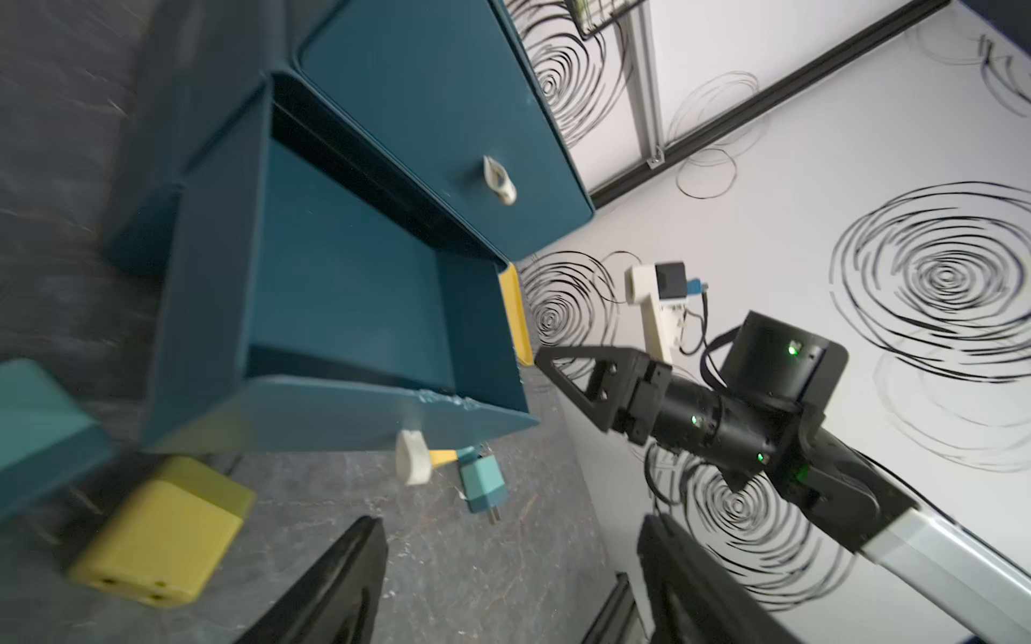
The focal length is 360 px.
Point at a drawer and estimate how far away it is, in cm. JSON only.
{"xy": [416, 65], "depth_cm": 14.9}
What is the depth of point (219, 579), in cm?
17.8
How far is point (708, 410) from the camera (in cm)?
29.5
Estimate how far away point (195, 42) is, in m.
0.188
